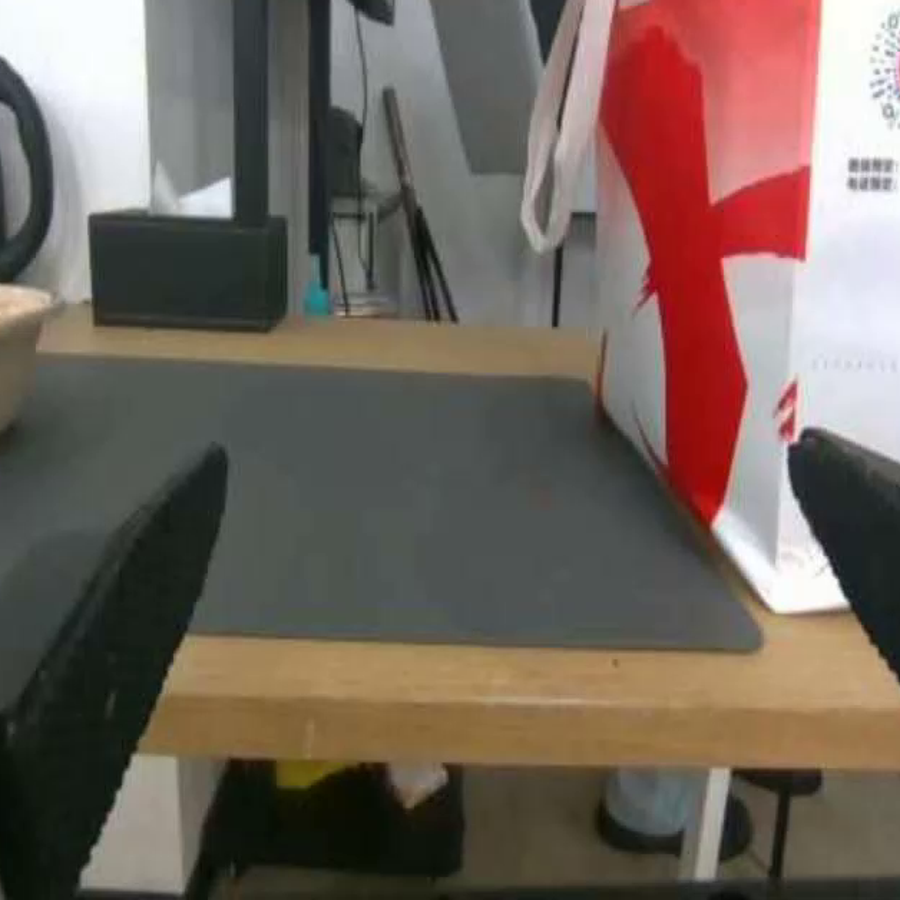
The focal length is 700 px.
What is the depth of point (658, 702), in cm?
27.2
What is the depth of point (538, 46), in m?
1.730
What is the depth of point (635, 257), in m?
0.392
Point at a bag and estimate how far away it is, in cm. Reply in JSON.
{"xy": [866, 102], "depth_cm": 29.5}
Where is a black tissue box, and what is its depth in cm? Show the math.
Pixel: (164, 271)
Endpoints: (90, 266), (287, 275)
Span in the image = √((287 - 90)² + (275 - 266)²) = 197 px
True span ≈ 21.8 cm
Depth = focal length · true span / span in the image = 700 · 21.8 / 197 = 77.5 cm
